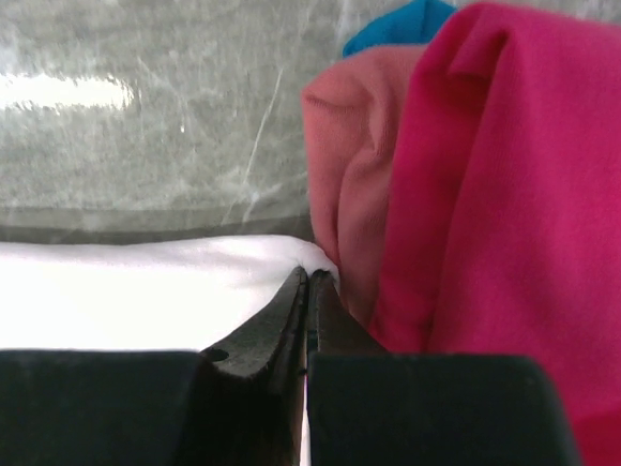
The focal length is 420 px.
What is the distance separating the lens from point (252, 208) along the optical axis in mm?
166

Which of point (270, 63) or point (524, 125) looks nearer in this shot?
point (524, 125)

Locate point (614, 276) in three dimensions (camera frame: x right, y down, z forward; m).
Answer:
(0.084, 0.012, 0.112)

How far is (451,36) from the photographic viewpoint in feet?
0.301

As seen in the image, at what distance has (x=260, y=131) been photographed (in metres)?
0.157

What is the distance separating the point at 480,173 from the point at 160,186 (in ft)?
0.372

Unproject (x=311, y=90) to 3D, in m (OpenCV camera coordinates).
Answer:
(0.000, -0.042, 0.125)

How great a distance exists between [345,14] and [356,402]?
148 mm

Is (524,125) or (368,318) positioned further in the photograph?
(368,318)

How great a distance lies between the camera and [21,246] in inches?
6.19

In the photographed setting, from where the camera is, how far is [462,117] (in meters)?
0.098

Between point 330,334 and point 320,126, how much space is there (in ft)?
0.225

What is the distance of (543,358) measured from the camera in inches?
4.69

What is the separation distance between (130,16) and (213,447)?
14.3 cm

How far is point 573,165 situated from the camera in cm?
9.7

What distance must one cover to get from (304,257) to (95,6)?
4.28 inches

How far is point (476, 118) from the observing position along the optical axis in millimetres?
96

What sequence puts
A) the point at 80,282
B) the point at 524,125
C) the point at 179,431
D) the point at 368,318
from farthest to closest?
the point at 80,282 > the point at 368,318 > the point at 524,125 > the point at 179,431

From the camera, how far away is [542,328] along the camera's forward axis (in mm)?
115

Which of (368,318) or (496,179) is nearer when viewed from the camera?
(496,179)

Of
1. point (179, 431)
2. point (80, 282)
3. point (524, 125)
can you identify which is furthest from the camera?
point (80, 282)

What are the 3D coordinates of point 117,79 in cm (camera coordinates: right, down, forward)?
(-6.6, -5.2, 14.4)

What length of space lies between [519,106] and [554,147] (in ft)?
0.053
